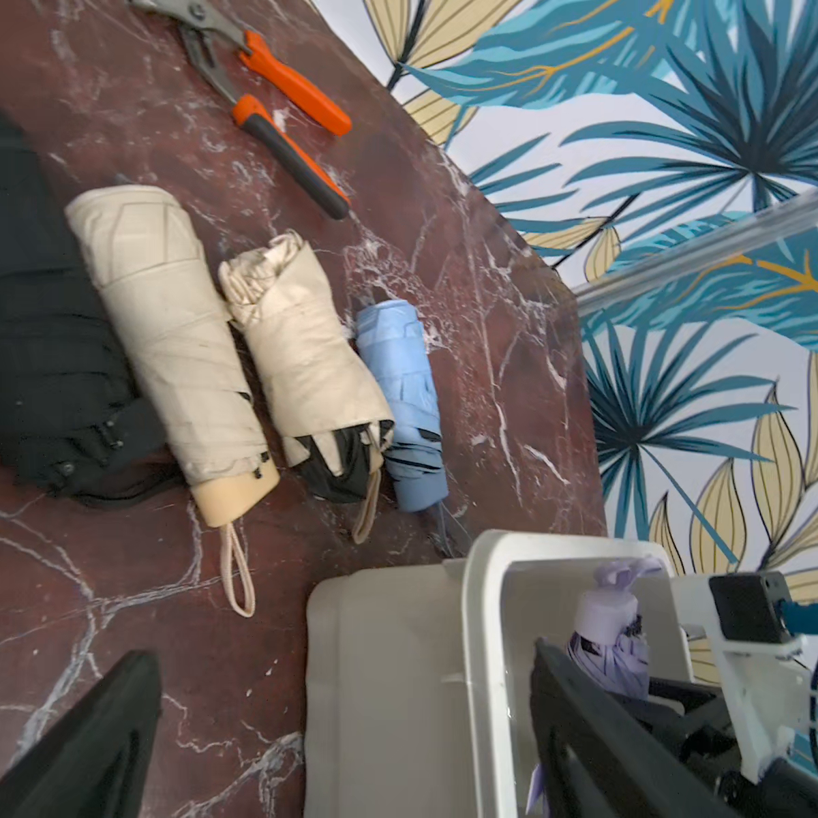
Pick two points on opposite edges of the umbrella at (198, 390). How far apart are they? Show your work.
Real span ≈ 4.8 cm
Edge pixels: (156, 409), (242, 372)
Apparent span = sqrt((242 - 156)^2 + (409 - 372)^2) = 94 px
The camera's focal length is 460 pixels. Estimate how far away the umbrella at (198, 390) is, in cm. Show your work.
Depth = focal length * real span / apparent span = 460 * 4.8 / 94 = 23.5 cm
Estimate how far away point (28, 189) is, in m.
0.190
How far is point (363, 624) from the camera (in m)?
0.241
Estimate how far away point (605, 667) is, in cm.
29.5
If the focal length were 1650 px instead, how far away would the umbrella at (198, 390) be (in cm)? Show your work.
Depth = focal length * real span / apparent span = 1650 * 4.8 / 94 = 84.3 cm
